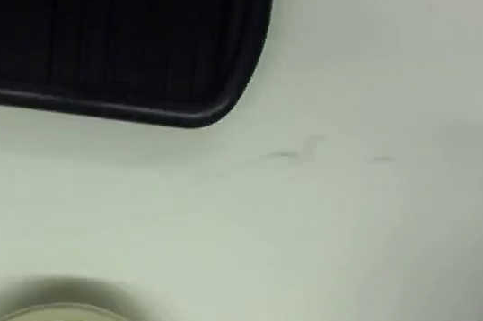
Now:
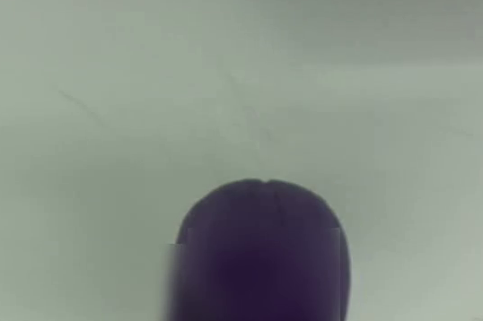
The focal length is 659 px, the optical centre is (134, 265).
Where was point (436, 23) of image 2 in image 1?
out of view
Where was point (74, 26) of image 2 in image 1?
out of view
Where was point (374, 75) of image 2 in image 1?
out of view
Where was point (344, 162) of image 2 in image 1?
out of view
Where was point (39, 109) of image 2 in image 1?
out of view
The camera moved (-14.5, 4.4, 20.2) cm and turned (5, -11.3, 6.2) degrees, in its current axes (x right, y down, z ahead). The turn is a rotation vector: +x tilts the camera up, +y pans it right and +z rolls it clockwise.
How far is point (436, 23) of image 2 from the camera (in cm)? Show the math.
In image 1: out of view, so can't triangulate
Estimated depth ≈ 24.6 cm
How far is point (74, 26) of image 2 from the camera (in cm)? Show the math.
In image 1: out of view, so can't triangulate
Estimated depth ≈ 25.8 cm
